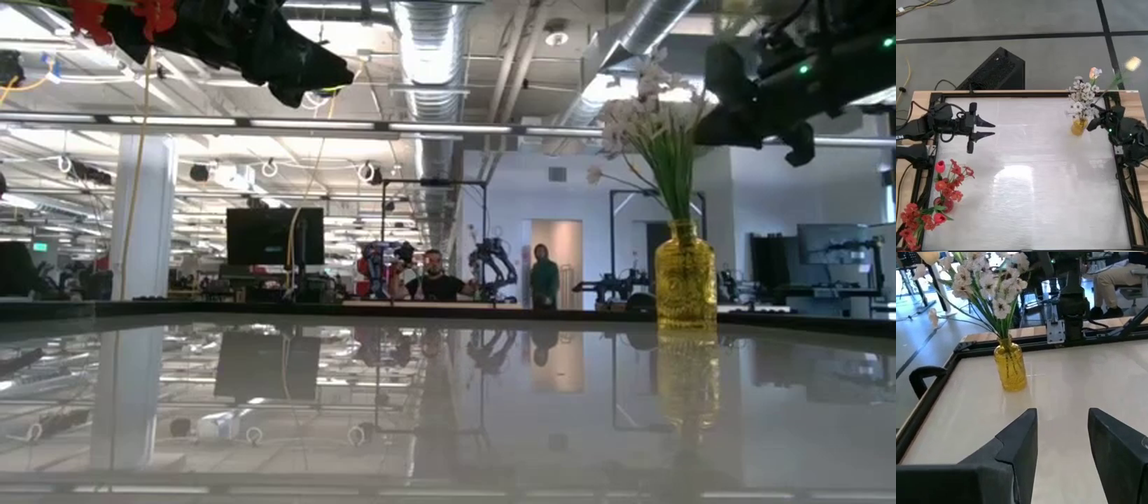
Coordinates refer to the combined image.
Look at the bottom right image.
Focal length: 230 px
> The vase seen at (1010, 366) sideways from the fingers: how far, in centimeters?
I'd say 8.2 cm to the left.
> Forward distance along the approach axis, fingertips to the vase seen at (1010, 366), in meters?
0.392 m or so.
